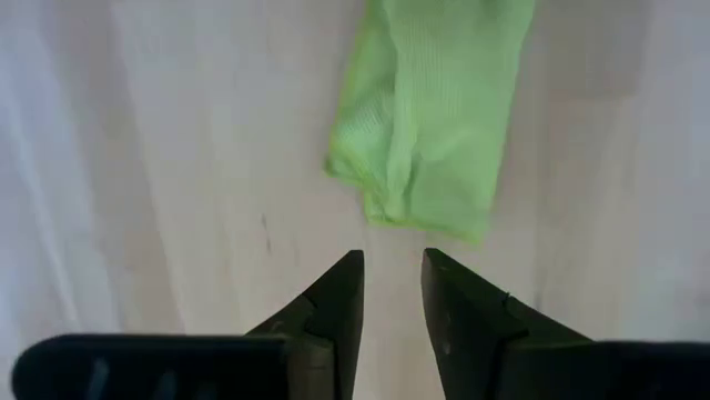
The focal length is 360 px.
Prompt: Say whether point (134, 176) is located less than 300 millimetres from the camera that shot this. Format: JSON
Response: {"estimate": true}

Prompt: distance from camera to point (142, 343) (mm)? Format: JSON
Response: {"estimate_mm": 34}

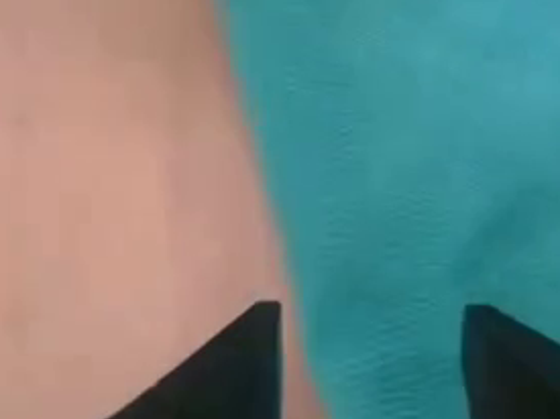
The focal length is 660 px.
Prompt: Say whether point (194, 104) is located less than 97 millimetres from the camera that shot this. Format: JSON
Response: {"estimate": false}

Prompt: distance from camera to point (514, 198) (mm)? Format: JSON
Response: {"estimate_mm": 140}

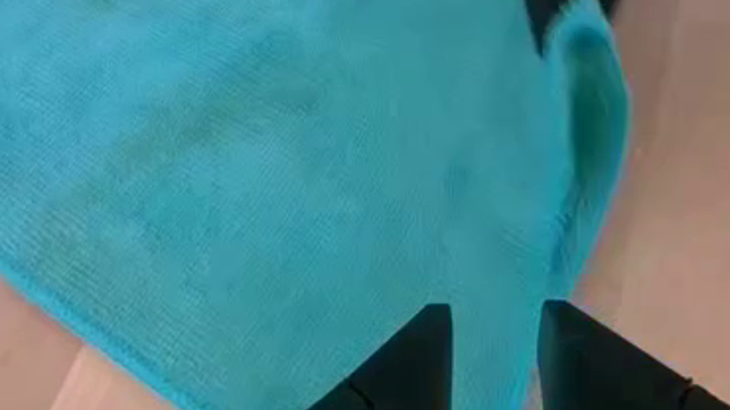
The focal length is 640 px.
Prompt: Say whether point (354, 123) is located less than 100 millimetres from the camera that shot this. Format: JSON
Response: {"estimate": false}

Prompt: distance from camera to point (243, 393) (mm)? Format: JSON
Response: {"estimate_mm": 176}

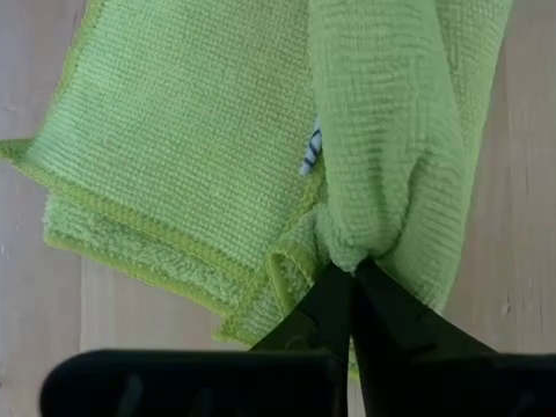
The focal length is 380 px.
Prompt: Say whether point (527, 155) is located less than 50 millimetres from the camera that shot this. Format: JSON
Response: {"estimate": false}

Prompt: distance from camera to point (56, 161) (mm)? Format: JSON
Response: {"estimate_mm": 128}

